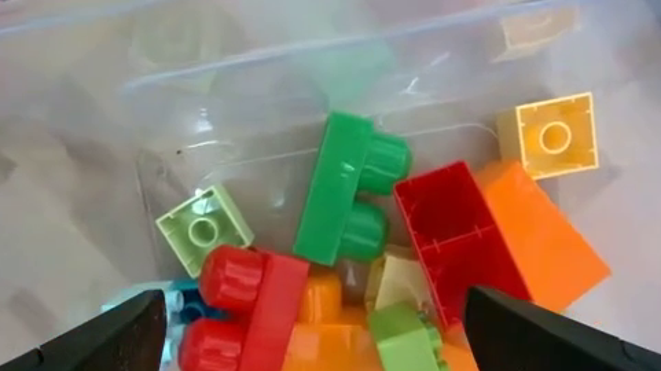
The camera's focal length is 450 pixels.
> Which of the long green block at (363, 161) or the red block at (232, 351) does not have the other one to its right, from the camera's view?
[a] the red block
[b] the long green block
b
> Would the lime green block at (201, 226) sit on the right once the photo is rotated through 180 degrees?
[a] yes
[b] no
a
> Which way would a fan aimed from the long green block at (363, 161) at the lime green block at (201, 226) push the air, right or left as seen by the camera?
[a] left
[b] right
a
